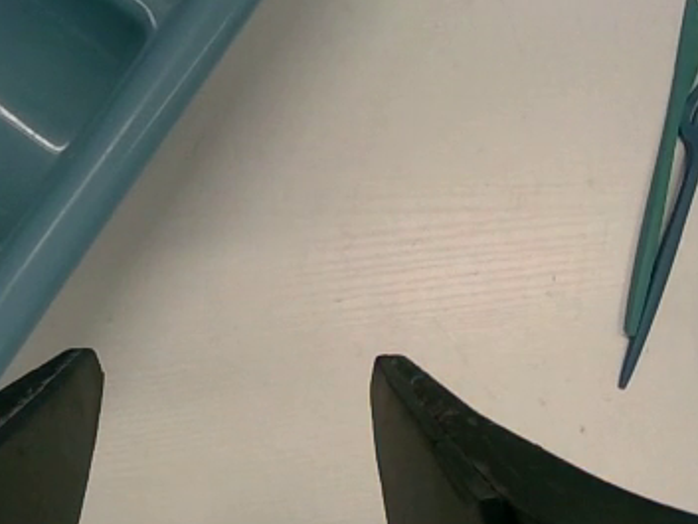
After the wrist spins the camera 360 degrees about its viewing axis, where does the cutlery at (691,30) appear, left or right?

right

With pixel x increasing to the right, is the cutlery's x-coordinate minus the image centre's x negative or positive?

positive

